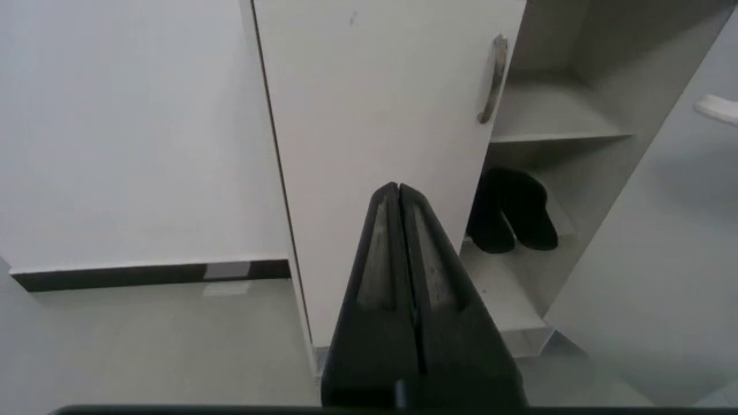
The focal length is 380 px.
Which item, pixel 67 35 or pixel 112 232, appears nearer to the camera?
pixel 67 35

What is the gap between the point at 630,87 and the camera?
0.566 m

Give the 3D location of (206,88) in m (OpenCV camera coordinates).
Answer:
(-0.281, -0.218, 0.658)

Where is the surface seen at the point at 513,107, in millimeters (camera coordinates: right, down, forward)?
(223, -159, 569)

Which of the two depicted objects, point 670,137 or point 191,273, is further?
point 191,273

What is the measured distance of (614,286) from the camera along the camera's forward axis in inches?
25.86

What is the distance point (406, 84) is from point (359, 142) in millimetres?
89

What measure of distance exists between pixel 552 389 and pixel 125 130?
1039mm

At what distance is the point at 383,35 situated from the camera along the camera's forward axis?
0.382 meters

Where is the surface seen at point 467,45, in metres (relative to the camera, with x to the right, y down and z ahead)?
(0.108, -0.178, 0.400)

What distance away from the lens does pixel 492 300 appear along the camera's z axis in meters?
0.832

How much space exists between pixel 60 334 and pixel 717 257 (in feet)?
4.148

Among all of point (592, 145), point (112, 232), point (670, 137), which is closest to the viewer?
point (670, 137)

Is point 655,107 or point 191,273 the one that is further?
point 191,273

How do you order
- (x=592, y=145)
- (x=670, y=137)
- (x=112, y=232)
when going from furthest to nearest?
(x=112, y=232) → (x=592, y=145) → (x=670, y=137)

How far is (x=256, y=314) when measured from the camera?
918 millimetres

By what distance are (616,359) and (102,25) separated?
1.064 metres

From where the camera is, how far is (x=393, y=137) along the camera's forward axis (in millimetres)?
464

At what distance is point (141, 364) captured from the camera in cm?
81.5

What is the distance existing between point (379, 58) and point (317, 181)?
17.5 centimetres

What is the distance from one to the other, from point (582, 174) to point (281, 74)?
0.567 meters

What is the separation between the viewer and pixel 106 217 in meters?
0.810

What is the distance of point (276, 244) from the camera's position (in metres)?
0.929
